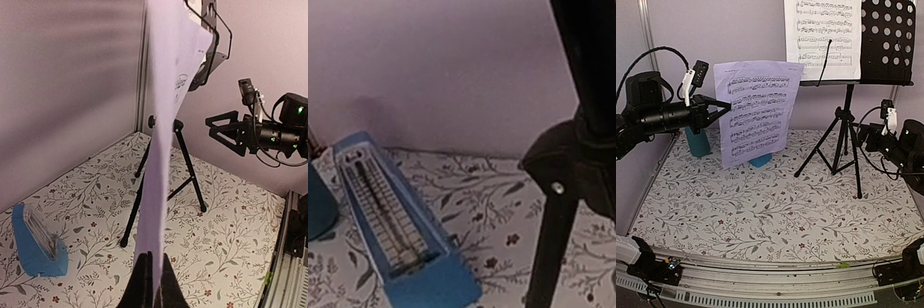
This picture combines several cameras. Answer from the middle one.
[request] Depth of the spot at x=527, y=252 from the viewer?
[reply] 56.6 cm
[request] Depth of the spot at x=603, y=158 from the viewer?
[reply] 15.7 cm
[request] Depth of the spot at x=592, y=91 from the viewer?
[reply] 15.0 cm
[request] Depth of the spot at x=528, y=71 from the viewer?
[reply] 62.5 cm
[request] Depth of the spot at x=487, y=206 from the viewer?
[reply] 66.1 cm
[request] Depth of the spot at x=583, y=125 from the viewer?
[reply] 16.6 cm
